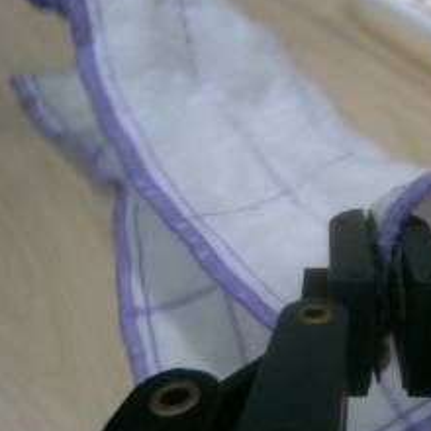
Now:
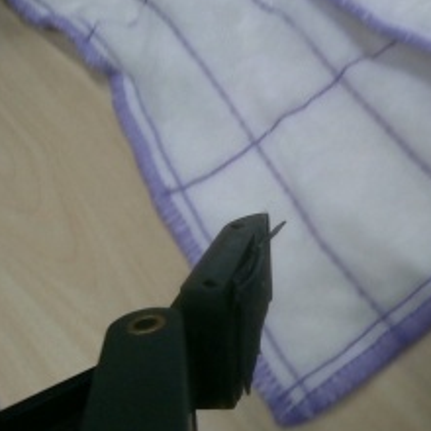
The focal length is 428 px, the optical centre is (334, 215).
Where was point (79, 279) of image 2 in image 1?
[60, 391]
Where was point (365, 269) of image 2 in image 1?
hidden
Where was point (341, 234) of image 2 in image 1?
hidden
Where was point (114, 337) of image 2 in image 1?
on the gripper
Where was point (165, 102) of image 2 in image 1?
[159, 224]
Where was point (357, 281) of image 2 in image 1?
hidden
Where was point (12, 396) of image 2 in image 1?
out of view
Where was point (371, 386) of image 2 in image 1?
out of view
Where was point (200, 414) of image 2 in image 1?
out of view
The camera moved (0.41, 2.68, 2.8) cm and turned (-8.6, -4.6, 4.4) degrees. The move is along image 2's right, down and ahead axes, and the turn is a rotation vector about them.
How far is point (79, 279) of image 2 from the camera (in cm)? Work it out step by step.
In image 1: (60, 391)
Lens distortion: small
Without the rotation = (60, 391) rotated by (8.6, 4.6, -4.4) degrees = (129, 331)
Parallax in y = 331 - 279 = 52 px
Pixels from centre = 331 - 215 = 116 px
Depth = (focal length × move down - pixels from centre × move ahead) / parallax = (428 × 2.68 - 116 × 2.8) / 52 = (1147.04 - 324.8) / 52 = 822.24 / 52 = 15.8 cm
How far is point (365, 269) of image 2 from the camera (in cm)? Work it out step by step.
In image 1: hidden, so can't triangulate
Depth ≈ 14.1 cm
